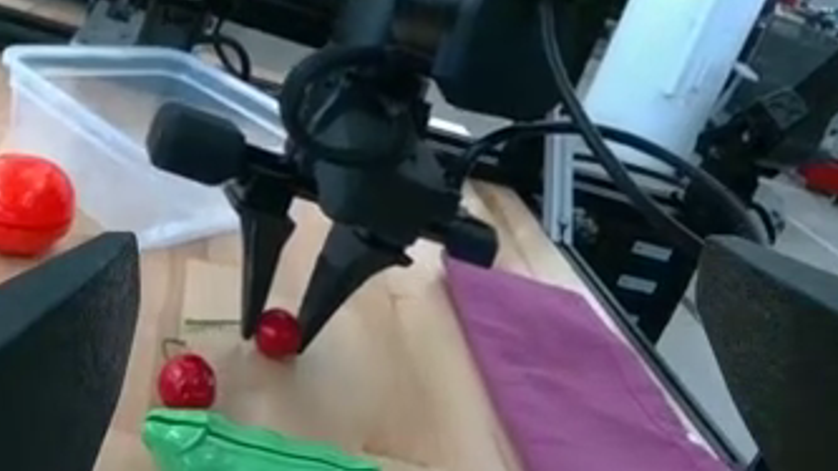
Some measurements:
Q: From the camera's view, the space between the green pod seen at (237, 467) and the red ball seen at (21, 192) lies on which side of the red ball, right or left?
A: right
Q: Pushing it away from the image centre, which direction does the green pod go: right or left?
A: left
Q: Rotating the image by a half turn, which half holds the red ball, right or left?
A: right
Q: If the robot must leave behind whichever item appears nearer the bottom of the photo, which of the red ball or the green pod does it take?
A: the red ball
